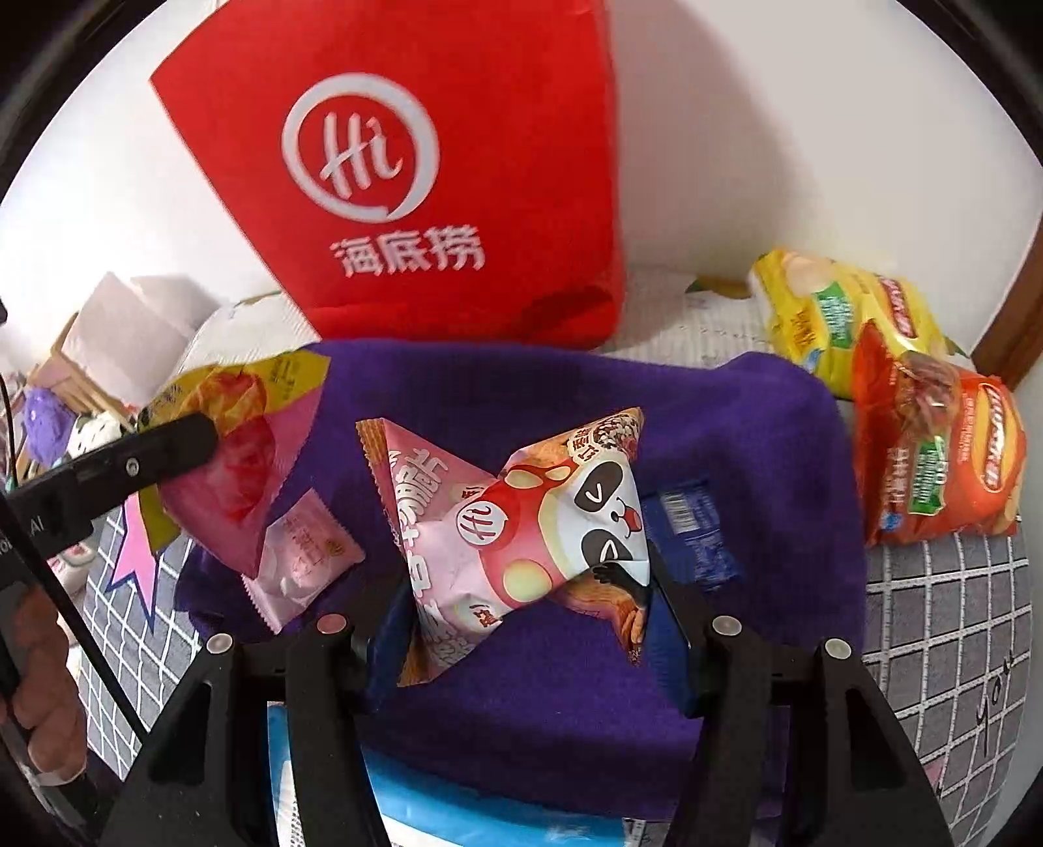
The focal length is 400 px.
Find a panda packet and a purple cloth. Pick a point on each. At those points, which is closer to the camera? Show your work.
Panda packet: at (487, 545), depth ~ 8.4 cm
Purple cloth: at (545, 716), depth ~ 15.2 cm
Depths: 8.4 < 15.2
Closer to the camera: panda packet
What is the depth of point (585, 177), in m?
0.14
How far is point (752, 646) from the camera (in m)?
0.06
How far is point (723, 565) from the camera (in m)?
0.17
